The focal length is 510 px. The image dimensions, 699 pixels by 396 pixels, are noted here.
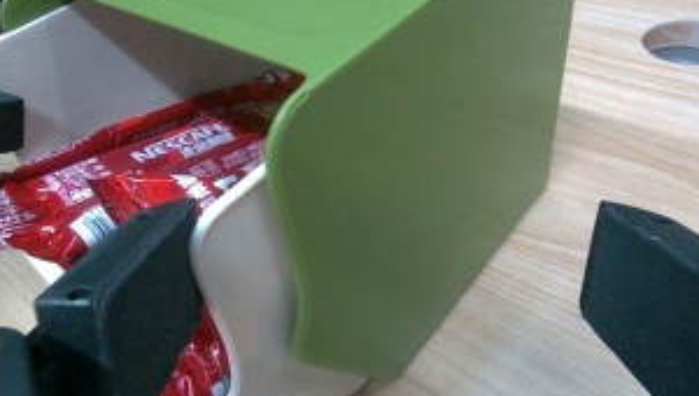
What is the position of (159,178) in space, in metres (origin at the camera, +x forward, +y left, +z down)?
(0.174, 0.066, -0.007)

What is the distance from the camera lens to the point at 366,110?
0.11 metres

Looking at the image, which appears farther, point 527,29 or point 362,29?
point 527,29

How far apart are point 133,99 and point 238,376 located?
0.14 metres

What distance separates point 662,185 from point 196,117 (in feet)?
0.67

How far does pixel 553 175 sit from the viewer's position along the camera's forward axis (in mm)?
243

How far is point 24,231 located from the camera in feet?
0.55

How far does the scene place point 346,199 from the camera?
0.373 ft

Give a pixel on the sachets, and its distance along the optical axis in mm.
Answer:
(138, 175), 176 mm

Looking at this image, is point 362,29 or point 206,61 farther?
point 206,61

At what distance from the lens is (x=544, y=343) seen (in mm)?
185

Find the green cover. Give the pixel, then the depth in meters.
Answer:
(408, 124), 0.122 meters

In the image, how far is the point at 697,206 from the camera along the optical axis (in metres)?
0.22

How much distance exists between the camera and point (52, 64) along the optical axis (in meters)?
0.18

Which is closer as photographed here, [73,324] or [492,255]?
[73,324]

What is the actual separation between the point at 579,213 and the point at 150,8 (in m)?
0.19

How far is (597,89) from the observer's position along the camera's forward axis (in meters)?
0.28

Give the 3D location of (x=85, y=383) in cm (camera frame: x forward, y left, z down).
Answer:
(6.3, 3.3, 2.3)

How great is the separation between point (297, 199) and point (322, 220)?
0.01 m
